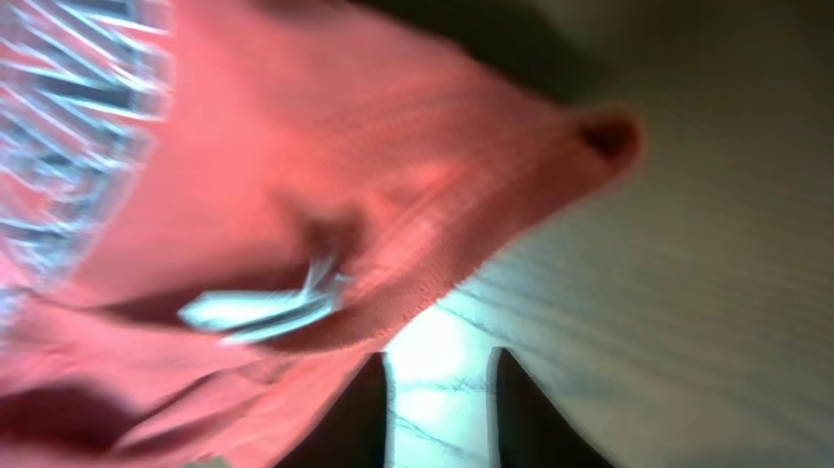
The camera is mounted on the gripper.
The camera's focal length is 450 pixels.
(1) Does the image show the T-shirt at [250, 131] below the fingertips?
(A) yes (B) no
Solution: B
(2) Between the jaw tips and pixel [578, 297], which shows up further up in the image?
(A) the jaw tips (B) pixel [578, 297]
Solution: B
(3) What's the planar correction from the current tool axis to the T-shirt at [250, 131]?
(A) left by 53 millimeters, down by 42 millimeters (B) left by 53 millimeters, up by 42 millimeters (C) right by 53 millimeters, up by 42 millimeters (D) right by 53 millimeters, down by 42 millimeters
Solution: B
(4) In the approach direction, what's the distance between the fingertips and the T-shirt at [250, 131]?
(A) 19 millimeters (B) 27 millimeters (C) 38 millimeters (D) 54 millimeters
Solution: D
